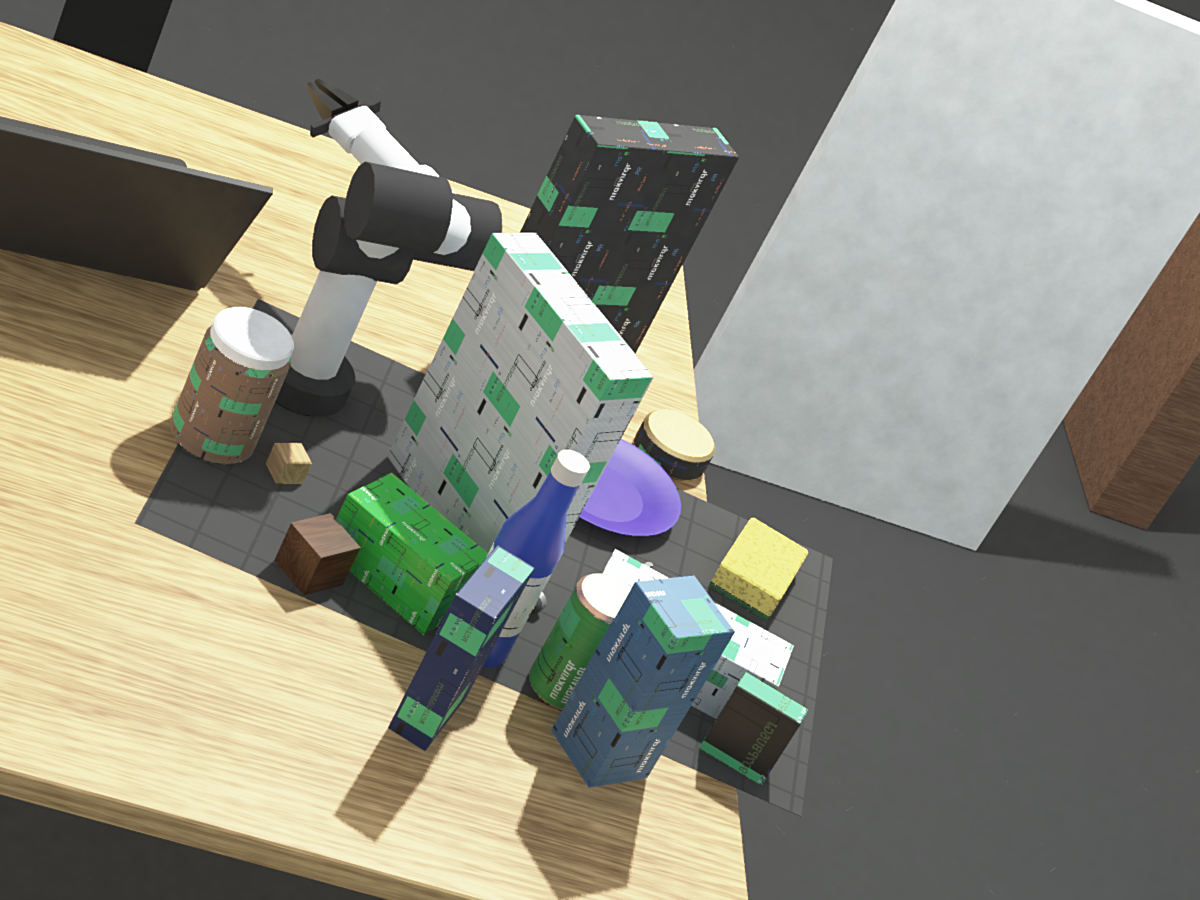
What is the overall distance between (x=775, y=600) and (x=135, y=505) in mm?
661

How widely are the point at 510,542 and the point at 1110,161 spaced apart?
179.0 cm

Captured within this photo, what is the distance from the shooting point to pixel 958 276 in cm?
383.4

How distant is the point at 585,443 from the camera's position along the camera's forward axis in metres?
2.274

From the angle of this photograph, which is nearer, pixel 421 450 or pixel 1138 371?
pixel 421 450

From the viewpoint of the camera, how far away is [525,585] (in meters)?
2.177

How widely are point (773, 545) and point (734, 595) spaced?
0.084 meters

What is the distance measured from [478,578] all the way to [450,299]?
2.309 ft

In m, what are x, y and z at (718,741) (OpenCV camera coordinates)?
(0.111, 0.273, 2.328)

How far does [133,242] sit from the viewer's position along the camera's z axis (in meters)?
2.487

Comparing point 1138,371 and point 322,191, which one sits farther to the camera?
point 1138,371

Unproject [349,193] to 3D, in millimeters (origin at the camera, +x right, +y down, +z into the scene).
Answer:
(-238, -244, 2360)

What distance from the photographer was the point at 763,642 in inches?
94.02

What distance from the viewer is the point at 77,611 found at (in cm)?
213.7

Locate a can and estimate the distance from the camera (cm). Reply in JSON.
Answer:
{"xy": [676, 444], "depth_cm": 266.3}

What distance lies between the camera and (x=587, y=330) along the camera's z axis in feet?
7.461

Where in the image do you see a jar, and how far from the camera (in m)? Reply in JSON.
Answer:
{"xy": [232, 386], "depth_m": 2.310}

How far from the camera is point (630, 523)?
2.564 meters

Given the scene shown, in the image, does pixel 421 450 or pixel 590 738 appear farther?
pixel 421 450
